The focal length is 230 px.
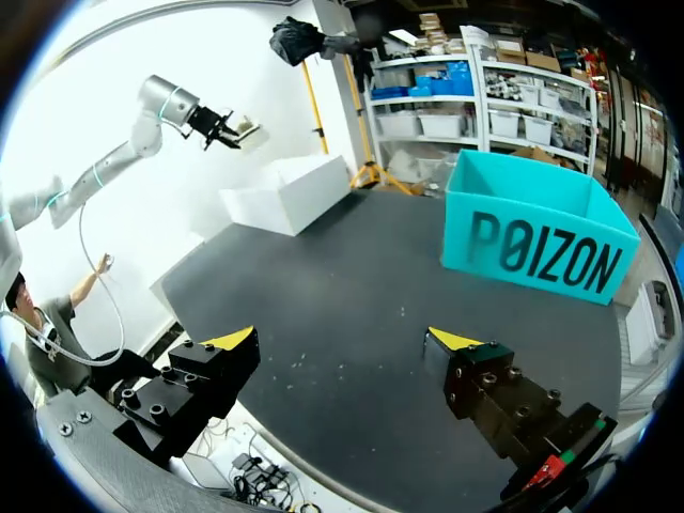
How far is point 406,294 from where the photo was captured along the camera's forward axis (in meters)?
0.373

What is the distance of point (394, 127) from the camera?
2048mm

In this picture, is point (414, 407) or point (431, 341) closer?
point (431, 341)

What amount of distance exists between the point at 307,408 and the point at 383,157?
8.694 feet

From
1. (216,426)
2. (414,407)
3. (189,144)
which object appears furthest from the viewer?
(189,144)

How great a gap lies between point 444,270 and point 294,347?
297 millimetres

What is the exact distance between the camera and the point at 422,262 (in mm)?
426

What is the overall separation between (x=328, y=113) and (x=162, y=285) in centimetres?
227.6

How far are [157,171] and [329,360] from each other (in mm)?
1673

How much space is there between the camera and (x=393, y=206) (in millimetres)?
624

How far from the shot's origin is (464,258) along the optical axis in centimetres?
35.9

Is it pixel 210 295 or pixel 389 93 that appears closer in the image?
pixel 210 295

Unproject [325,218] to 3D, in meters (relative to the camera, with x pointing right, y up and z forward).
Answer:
(-0.054, 0.104, 0.656)

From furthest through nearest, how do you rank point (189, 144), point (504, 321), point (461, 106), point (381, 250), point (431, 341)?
point (461, 106) → point (189, 144) → point (381, 250) → point (504, 321) → point (431, 341)

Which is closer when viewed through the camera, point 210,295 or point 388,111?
point 210,295

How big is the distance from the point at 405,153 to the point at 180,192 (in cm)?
226.0

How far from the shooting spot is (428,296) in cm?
35.8

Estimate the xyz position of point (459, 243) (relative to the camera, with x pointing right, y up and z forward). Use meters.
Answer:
(0.196, 0.019, 0.349)

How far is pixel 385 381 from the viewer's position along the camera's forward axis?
261 millimetres

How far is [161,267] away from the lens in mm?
1005

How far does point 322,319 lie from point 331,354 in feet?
0.237

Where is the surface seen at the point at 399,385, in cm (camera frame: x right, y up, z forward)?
(7.2, -17.1, 25.2)

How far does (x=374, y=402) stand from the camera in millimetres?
241
